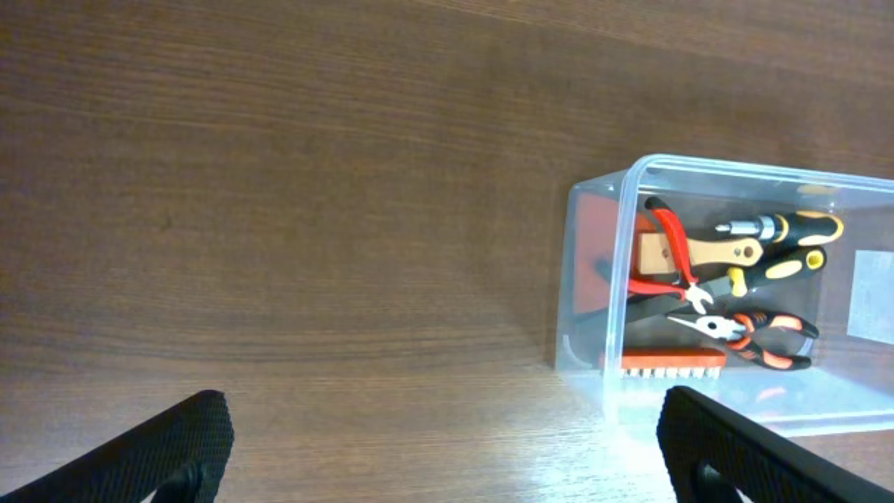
Left of the end effector or right of it, where's the screwdriver at (802, 228)?
Answer: right
In the approach direction, what's the distance between the fingertips and the screwdriver at (802, 228)?
Answer: 30.0 cm
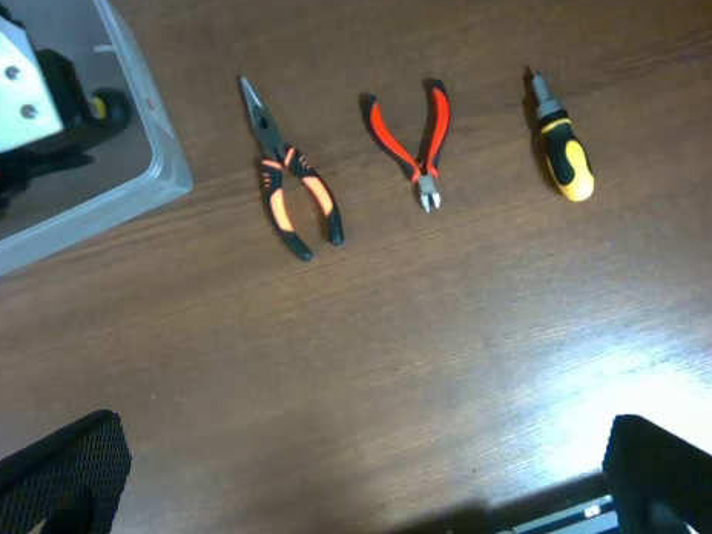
Left of the end effector or right of it, where's the screwdriver at (570, 164)?
Answer: right
In the approach direction, what's the distance between the fingertips and the screwdriver at (570, 164)?
Answer: 33.2 cm
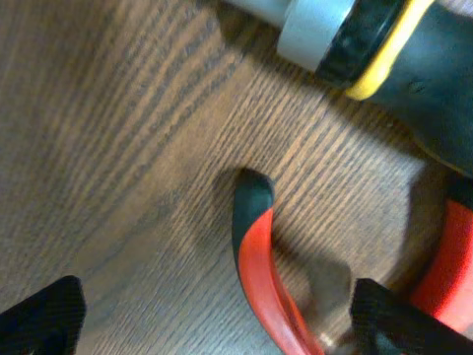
Left of the end effector or right of it, where's the screwdriver at (427, 60)?
Answer: right
